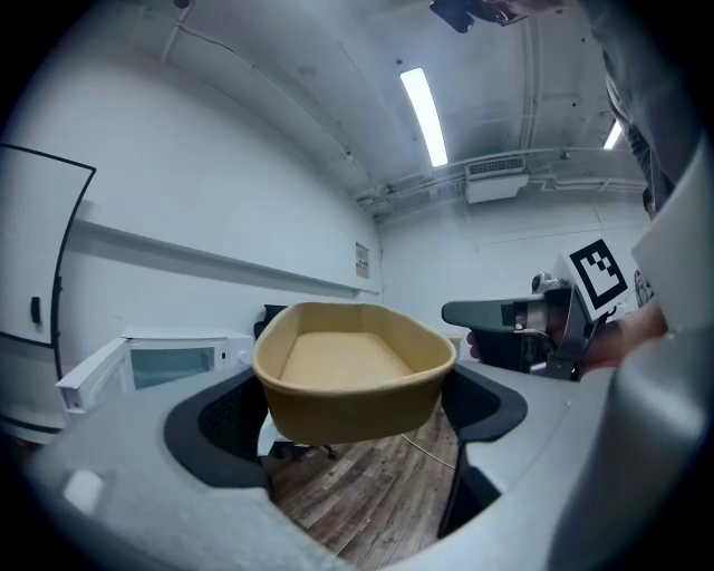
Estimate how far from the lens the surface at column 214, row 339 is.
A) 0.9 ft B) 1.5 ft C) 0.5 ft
B) 1.5 ft
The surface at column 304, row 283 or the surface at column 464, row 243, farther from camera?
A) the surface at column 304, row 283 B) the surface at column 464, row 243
B) the surface at column 464, row 243
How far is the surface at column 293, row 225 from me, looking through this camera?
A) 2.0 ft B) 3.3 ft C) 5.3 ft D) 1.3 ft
C) 5.3 ft
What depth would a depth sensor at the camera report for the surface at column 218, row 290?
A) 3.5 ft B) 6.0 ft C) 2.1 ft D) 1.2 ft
A) 3.5 ft
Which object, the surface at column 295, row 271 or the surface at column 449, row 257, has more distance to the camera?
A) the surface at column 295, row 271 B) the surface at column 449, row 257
B) the surface at column 449, row 257
